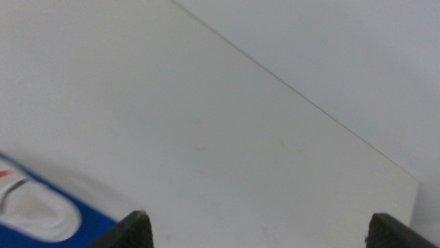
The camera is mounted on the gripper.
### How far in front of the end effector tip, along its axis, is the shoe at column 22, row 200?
22 cm

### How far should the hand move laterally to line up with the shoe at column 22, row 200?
Left: 23 cm

